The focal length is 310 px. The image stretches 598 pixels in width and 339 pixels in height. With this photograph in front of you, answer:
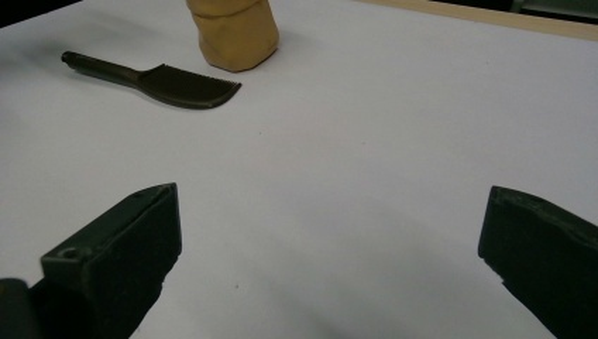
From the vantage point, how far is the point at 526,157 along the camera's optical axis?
8.06 inches

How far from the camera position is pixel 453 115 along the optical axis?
0.792 ft

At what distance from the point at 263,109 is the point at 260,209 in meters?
0.11

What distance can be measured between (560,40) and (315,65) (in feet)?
0.79

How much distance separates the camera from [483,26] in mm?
337

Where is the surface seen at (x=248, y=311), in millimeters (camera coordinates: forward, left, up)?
(157, 25, -73)

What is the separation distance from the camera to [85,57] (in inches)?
13.34

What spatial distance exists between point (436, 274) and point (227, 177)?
5.77 inches

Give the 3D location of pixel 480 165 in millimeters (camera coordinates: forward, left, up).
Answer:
(204, -122, 2)

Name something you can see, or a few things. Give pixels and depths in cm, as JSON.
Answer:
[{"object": "comb", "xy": [151, 79], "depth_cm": 31.2}]

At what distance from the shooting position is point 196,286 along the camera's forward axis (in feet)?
0.56

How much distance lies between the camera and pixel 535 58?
0.926 feet

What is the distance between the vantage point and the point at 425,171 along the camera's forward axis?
8.10 inches

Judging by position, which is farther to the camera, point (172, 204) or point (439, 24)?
point (439, 24)

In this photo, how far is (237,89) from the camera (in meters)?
0.30

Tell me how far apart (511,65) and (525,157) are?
0.12m

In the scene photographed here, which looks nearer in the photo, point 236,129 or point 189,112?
point 236,129

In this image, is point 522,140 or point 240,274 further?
point 522,140
